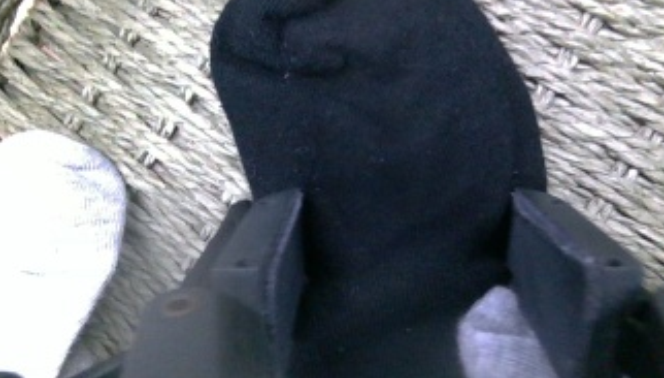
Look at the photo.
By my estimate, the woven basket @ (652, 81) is 102 mm from the camera.
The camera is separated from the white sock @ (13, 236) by 114 mm.
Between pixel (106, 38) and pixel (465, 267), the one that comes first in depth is pixel (465, 267).
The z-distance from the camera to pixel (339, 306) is 95 mm.
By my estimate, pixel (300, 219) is 90 mm from the camera.
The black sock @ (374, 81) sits 94 mm from the camera.
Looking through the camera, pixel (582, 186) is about 105 mm away.
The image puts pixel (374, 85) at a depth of 94 mm.
